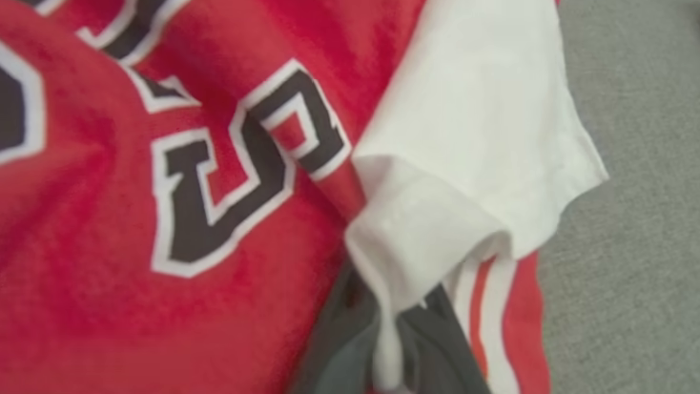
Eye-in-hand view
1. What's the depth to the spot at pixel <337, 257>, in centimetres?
10.2 cm
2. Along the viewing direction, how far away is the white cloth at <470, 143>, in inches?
4.1 in
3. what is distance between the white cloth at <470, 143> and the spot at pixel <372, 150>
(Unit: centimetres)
2.4 cm
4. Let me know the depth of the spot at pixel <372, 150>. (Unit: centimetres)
9.6 cm
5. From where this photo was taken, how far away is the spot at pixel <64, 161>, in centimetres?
7.4 cm
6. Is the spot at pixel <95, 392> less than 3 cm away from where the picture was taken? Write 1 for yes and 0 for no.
0
